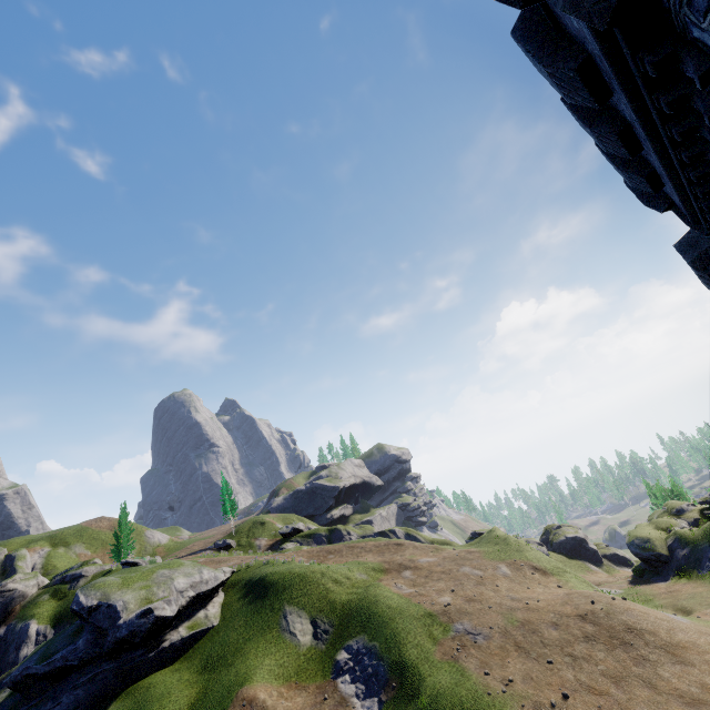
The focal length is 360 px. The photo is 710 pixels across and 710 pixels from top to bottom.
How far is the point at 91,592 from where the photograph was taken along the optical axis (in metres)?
26.8

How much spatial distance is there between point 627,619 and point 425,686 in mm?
10825

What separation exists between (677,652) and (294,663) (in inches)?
841

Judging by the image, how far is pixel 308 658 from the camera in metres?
24.1

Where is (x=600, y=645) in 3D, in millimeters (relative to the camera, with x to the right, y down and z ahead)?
(11919, 14071, 17219)

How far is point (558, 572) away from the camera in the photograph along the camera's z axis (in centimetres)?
2670

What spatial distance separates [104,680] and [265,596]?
451 inches

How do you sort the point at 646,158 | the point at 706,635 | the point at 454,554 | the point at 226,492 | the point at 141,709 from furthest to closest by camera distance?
1. the point at 226,492
2. the point at 454,554
3. the point at 141,709
4. the point at 706,635
5. the point at 646,158

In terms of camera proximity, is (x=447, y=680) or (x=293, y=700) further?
(x=293, y=700)

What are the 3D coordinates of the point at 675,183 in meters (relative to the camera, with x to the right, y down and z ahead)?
(7.37, -3.95, 8.17)

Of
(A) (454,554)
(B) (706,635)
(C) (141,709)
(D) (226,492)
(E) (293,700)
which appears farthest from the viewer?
(D) (226,492)

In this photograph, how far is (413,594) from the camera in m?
26.4

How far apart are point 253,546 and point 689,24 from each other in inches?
2483

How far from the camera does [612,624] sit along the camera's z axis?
59.3ft

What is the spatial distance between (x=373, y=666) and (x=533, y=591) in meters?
11.5

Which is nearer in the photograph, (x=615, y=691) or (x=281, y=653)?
(x=615, y=691)

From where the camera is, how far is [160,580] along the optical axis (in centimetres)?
2927

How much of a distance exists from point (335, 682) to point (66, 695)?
61.6 feet

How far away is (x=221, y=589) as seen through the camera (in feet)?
113

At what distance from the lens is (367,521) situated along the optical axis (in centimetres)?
7206

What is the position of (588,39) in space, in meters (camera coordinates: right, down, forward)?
(3.40, -4.60, 5.18)

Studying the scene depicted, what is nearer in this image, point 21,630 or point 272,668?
point 272,668

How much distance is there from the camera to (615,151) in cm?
843
